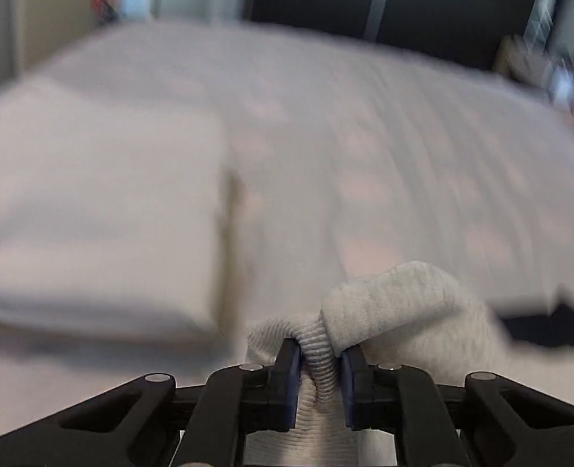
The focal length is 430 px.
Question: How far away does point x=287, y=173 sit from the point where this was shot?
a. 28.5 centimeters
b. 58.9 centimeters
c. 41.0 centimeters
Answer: b. 58.9 centimeters

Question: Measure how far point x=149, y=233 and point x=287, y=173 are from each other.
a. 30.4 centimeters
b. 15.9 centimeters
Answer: a. 30.4 centimeters

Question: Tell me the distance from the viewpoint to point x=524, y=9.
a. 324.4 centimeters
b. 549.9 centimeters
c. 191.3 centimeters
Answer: c. 191.3 centimeters

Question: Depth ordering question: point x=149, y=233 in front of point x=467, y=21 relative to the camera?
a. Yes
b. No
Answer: a. Yes

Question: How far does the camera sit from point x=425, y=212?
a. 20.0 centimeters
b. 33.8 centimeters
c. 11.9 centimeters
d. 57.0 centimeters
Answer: d. 57.0 centimeters

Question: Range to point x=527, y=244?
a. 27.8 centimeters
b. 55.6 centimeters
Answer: b. 55.6 centimeters

